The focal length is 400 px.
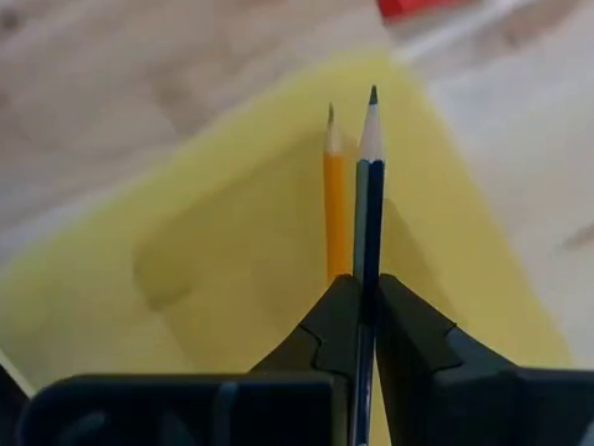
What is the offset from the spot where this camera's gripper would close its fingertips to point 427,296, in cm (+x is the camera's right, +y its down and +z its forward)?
(3.8, 1.2, 6.4)

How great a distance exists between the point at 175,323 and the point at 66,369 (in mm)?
47

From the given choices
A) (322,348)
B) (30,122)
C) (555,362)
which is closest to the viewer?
(322,348)

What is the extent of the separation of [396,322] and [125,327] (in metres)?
0.130

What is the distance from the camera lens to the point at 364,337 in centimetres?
9.0

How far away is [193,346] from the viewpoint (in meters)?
0.170

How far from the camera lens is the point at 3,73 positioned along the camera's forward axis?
0.509 ft

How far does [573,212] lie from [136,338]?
7.77 inches

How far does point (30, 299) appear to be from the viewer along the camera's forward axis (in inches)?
6.49

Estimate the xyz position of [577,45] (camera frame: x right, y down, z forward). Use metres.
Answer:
(0.121, -0.077, 0.163)

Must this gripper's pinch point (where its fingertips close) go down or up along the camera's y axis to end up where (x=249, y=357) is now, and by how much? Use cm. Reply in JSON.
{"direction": "down", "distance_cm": 3.7}

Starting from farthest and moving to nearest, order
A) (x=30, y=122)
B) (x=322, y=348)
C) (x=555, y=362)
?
(x=555, y=362)
(x=30, y=122)
(x=322, y=348)

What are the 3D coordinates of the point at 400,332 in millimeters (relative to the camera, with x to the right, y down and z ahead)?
(19, 20, 71)

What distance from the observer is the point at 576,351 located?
0.178 meters

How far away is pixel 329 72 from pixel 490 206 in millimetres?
89

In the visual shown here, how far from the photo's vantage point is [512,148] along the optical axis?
0.166 metres

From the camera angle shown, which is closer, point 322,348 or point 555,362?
point 322,348

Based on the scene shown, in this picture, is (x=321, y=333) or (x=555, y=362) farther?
(x=555, y=362)

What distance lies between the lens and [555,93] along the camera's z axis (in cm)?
16.5

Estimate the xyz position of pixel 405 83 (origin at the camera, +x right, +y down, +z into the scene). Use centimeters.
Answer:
(4.5, -5.7, 16.2)

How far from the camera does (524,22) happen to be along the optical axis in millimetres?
161

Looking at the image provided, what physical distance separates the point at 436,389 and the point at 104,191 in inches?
5.77

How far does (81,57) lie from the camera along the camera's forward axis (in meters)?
0.156

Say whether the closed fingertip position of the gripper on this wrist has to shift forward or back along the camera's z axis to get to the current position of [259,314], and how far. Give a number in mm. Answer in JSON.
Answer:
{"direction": "forward", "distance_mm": 61}

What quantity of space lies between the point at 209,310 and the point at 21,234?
0.251 ft

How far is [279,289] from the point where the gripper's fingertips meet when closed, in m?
0.066
